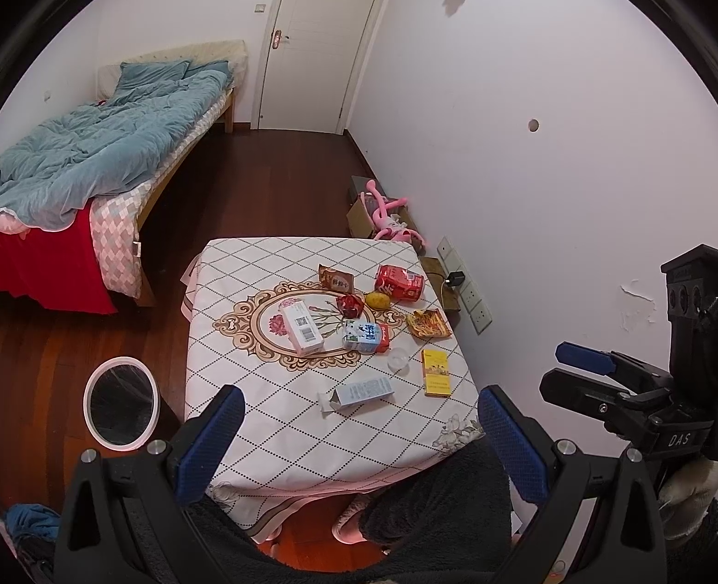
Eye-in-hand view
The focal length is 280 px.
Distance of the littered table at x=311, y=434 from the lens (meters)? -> about 0.395 meters
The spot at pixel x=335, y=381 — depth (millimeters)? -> about 467 millimeters
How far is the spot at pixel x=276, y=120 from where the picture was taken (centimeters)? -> about 223.3 centimeters
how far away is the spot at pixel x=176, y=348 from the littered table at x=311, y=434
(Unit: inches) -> about 28.2 inches
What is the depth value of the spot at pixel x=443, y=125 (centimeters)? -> about 107.6 centimeters
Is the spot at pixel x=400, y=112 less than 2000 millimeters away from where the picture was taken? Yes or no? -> yes
